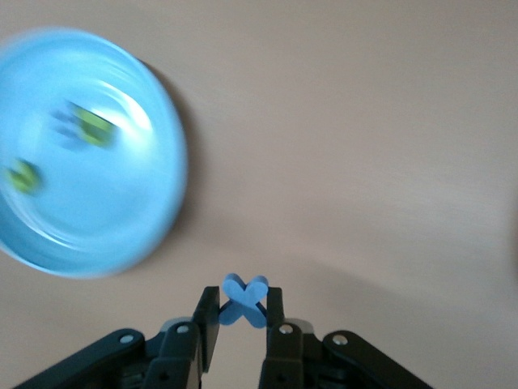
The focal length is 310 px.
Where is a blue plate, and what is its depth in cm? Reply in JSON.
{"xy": [94, 150], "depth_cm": 26.6}
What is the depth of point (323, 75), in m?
0.250
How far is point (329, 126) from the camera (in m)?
0.253
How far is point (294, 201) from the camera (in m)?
0.262
